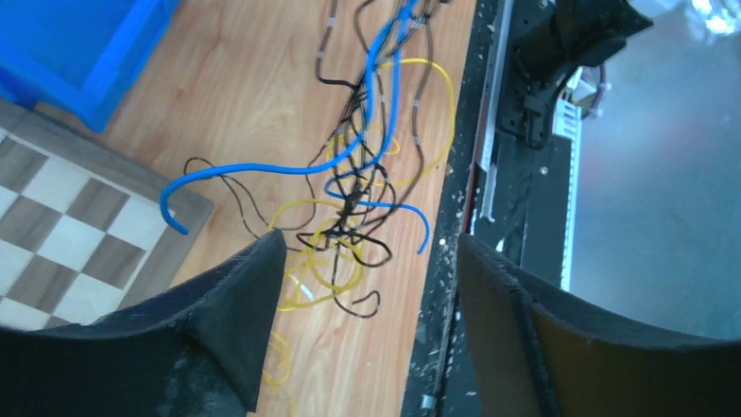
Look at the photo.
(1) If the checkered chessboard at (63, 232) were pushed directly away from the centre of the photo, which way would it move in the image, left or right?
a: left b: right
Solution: a
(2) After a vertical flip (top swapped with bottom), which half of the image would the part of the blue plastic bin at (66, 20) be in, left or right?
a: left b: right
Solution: a
